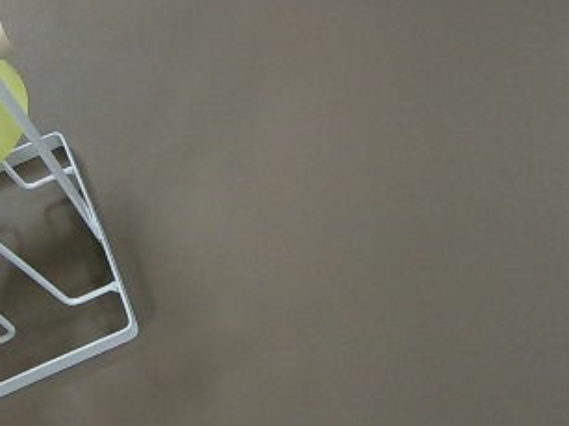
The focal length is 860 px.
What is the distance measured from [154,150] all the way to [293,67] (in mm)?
97

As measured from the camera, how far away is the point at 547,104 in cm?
49.0

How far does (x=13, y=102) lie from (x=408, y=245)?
216 millimetres

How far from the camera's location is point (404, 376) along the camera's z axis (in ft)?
1.411

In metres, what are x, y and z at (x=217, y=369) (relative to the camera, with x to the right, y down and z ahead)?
(-0.034, 0.079, 0.440)

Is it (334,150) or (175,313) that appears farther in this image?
(334,150)

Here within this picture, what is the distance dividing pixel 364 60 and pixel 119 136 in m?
0.152

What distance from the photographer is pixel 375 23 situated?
20.68 inches

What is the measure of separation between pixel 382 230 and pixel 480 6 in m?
0.164

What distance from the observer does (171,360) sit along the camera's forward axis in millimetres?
444

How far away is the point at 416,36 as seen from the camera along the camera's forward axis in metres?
0.519

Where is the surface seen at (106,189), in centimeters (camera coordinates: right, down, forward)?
(-10.1, -1.3, 48.9)

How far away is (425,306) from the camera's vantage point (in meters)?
0.445

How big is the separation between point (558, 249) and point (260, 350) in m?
0.165

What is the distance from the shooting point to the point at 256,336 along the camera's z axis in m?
0.445

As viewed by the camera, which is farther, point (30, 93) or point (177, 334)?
point (30, 93)

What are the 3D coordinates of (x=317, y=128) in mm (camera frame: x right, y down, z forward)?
(19, -49, 496)

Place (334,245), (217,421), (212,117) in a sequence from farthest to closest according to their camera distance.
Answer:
(212,117), (334,245), (217,421)

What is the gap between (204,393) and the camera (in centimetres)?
43.5

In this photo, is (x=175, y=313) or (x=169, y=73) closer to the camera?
(x=175, y=313)

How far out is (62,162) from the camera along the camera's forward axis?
49.8 centimetres

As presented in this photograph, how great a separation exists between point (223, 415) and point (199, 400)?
0.014m

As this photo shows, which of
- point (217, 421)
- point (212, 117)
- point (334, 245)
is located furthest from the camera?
point (212, 117)
